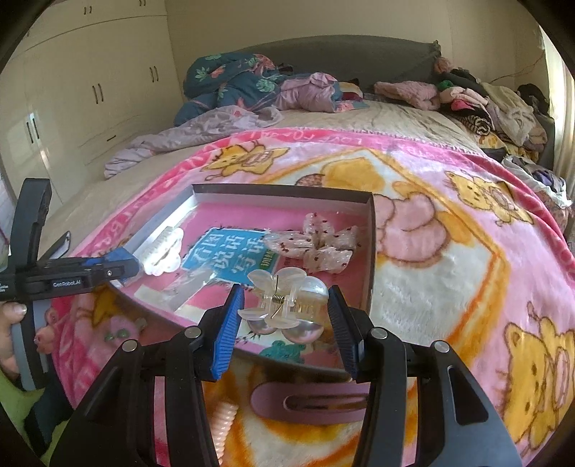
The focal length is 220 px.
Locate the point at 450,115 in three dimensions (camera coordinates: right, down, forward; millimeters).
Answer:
(1128, -823, 1028)

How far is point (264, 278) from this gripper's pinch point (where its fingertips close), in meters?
0.025

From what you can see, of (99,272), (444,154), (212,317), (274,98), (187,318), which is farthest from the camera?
(274,98)

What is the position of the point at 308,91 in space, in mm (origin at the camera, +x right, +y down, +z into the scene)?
(127, -790, 1022)

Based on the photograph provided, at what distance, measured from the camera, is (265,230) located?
0.291m

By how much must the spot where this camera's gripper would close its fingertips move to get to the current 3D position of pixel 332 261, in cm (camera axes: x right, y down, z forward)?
(3.8, -1.5, 5.3)

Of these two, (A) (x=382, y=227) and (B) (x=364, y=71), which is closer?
(A) (x=382, y=227)

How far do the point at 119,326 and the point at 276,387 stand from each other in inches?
6.82

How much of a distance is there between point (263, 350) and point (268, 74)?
56.15 inches

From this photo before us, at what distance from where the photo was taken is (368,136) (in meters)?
0.580

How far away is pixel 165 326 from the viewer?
19.5cm

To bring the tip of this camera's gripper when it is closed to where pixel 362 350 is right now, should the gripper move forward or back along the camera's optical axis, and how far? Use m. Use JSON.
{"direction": "back", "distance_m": 0.062}

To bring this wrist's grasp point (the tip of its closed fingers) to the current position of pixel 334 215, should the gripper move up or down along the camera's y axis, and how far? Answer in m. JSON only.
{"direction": "up", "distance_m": 0.065}

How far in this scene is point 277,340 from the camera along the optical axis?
0.176m

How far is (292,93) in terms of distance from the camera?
107.7 centimetres

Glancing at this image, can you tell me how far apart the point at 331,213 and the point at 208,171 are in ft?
1.113

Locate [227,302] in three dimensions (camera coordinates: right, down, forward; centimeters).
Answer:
(-2.8, 3.2, 10.0)

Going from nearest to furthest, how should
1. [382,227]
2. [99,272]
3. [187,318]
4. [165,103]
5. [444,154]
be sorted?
[99,272] < [187,318] < [382,227] < [444,154] < [165,103]

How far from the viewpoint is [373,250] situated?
198 millimetres

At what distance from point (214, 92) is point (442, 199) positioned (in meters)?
1.321

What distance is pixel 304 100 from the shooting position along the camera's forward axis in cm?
105.6

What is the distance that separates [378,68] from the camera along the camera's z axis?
1.295 m

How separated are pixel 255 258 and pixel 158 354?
0.191m

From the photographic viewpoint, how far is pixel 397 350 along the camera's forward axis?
0.061m

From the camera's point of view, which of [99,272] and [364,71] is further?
[364,71]

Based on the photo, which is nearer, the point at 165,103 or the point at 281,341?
the point at 281,341

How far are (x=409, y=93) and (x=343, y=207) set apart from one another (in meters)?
1.394
